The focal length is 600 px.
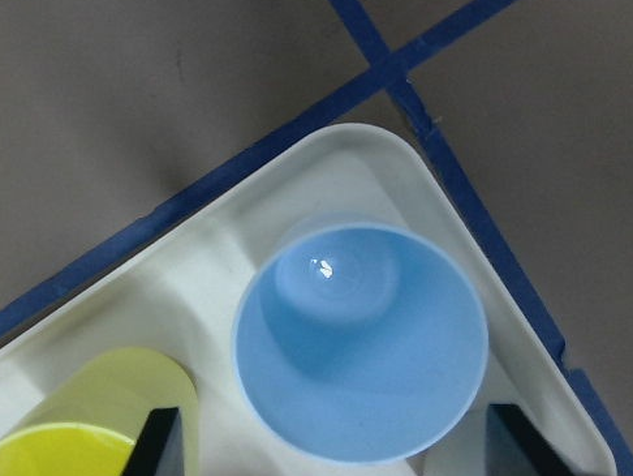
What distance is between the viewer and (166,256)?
0.843 ft

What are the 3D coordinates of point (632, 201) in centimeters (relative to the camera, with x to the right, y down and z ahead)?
(13.6, -1.6, 26.7)

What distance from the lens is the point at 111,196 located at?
0.253 m

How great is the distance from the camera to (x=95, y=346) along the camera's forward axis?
10.40 inches

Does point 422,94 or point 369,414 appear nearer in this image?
point 369,414

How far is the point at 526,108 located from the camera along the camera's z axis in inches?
10.07

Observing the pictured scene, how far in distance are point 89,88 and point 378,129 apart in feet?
0.394

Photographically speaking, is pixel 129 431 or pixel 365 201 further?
pixel 365 201

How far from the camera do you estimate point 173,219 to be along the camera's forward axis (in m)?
0.257

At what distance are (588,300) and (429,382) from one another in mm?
107

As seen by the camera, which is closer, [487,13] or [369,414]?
[369,414]

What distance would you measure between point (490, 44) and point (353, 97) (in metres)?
0.060

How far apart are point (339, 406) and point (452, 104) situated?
13.0cm

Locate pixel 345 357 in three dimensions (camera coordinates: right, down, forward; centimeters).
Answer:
(1.2, 4.8, 24.7)

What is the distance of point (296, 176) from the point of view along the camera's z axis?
253 mm

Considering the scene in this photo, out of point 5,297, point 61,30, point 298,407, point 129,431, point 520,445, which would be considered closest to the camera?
point 520,445

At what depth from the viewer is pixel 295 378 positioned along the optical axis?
223 mm

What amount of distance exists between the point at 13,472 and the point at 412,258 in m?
0.164

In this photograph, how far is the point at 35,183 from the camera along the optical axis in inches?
9.82

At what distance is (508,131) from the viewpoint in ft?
0.844

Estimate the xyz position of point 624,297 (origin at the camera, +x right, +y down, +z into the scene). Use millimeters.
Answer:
(136, 26, 277)

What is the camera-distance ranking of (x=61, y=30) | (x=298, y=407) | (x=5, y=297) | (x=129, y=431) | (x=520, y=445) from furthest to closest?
(x=5, y=297) → (x=61, y=30) → (x=298, y=407) → (x=129, y=431) → (x=520, y=445)

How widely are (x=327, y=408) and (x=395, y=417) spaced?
24mm
